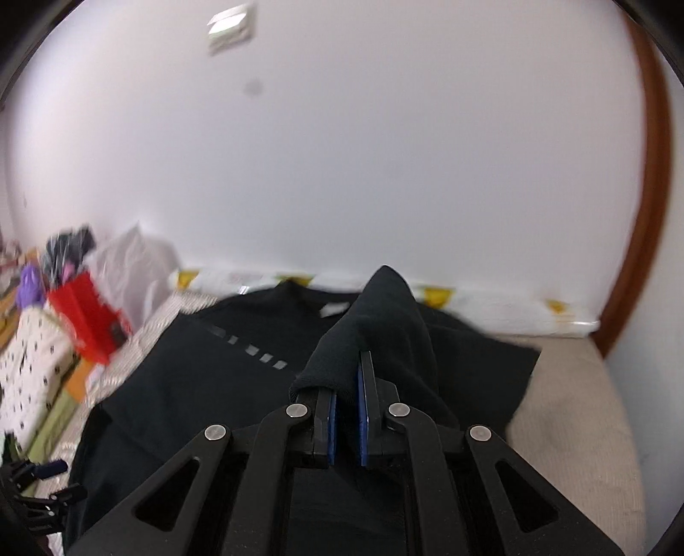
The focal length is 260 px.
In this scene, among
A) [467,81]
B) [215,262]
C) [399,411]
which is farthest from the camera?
[215,262]

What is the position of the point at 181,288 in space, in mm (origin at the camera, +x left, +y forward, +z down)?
(335, 462, -8)

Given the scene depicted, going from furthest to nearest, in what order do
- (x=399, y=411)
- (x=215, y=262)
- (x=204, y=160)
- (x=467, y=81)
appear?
(x=215, y=262) → (x=204, y=160) → (x=467, y=81) → (x=399, y=411)

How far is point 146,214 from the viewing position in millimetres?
437

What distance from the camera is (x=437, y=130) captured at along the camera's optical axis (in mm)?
295

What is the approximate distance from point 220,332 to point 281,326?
0.101 m

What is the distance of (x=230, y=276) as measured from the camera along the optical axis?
0.474 metres

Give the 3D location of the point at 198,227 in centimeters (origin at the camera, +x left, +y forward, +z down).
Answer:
(28.4, 43.8, -12.2)

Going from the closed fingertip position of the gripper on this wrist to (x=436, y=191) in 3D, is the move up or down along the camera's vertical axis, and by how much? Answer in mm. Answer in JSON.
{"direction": "up", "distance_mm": 178}

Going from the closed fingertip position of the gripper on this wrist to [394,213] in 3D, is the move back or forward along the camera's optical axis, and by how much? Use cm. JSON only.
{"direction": "forward", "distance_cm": 24.5}

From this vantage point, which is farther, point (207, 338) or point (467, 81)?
point (207, 338)

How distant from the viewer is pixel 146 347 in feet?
1.235

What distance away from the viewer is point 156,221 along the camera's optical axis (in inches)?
17.49

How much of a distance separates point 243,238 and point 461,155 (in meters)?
0.373

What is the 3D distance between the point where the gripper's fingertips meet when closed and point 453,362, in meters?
0.202

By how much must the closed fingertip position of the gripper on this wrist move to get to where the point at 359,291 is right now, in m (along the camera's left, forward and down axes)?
(-0.017, 0.309, -0.038)

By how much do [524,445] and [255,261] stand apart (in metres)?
0.507

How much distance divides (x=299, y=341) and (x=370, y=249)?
177 mm

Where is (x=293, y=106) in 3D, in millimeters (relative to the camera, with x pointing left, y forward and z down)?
(77, 302, -259)

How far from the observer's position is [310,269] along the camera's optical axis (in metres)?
0.448

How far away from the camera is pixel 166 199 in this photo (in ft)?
1.351

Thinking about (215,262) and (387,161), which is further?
(215,262)

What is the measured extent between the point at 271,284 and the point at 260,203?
5.57 inches

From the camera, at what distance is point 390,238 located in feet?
1.302

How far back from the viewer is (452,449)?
0.223 ft

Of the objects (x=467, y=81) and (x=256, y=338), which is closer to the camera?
(x=467, y=81)

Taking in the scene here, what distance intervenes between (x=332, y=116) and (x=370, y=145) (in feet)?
0.221
